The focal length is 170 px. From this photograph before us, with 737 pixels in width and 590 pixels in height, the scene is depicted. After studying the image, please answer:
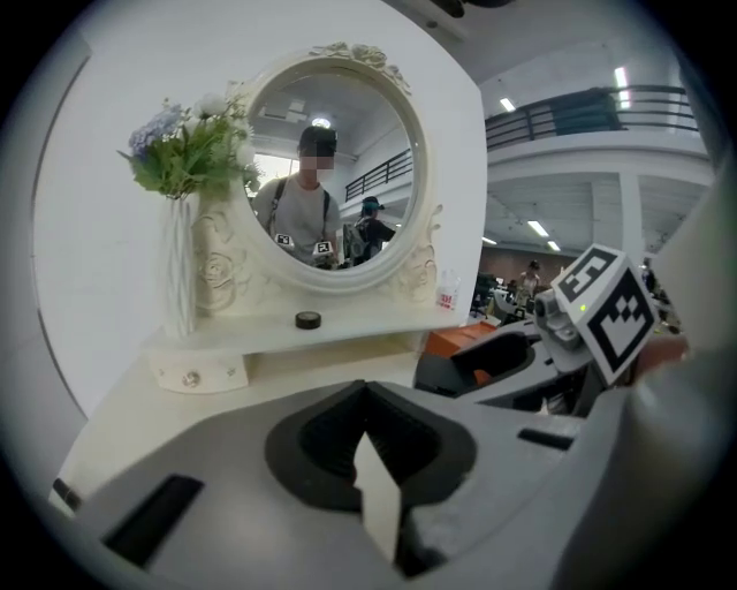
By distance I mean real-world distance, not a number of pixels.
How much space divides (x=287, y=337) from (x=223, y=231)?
22.9 cm

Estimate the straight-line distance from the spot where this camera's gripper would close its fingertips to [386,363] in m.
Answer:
0.294

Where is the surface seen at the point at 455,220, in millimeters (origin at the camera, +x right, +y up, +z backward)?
(327, 271, -567)

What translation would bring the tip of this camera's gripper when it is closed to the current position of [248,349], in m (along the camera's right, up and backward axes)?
(-0.185, -0.030, -0.117)

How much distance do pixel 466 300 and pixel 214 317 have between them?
2.927 feet

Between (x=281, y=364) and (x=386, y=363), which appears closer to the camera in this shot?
(x=281, y=364)

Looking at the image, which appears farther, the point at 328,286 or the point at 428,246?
the point at 428,246

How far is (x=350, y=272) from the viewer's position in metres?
0.403

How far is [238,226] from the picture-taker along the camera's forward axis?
0.872ft

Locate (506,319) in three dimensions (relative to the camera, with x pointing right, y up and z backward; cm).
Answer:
(148.0, -26.6, -153.9)

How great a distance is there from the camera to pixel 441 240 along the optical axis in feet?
1.795

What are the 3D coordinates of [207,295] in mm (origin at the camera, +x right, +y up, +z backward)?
(-303, -2, -266)

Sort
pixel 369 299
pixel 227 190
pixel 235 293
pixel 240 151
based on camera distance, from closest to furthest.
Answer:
pixel 240 151
pixel 227 190
pixel 235 293
pixel 369 299

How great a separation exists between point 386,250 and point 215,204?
39.8cm

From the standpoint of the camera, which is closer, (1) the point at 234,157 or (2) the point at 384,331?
(1) the point at 234,157

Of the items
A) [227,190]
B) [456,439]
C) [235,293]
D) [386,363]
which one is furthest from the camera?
[386,363]

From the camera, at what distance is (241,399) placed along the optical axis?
0.723ft

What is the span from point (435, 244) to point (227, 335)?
1.862 ft

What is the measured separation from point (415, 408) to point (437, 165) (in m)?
0.604

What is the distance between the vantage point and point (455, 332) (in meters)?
0.406

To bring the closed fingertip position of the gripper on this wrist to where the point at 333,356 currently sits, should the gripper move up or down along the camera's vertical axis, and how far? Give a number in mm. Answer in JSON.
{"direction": "down", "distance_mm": 90}

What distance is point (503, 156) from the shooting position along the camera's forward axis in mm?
1700

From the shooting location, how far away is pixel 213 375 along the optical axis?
205mm

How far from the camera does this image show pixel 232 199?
244 millimetres

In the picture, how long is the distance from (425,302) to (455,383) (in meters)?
0.414

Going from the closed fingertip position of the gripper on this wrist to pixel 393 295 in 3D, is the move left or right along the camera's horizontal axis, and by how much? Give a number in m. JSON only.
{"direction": "right", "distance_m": 0.068}

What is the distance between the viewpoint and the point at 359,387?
0.315 ft
